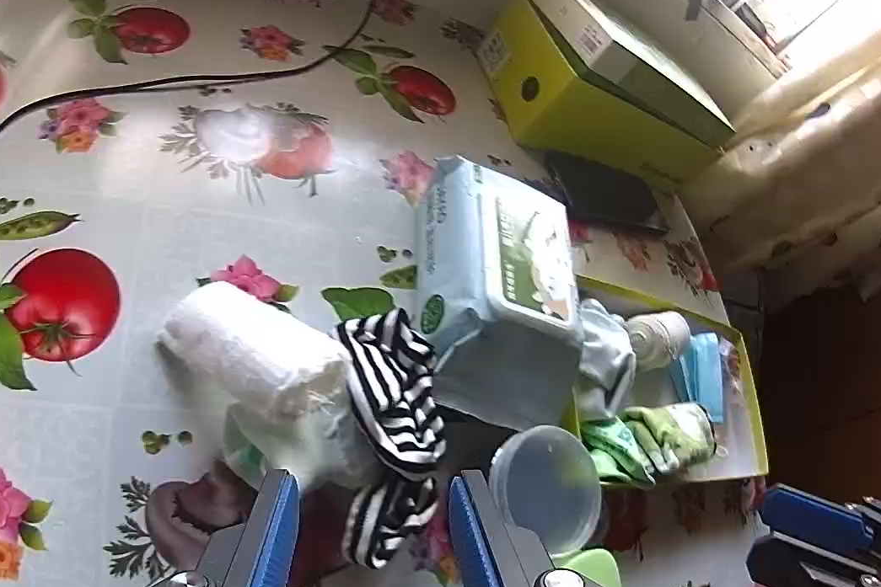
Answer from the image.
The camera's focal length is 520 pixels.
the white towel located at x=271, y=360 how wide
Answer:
I'd say 5 centimeters.
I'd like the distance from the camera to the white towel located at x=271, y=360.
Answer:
About 21 centimeters.
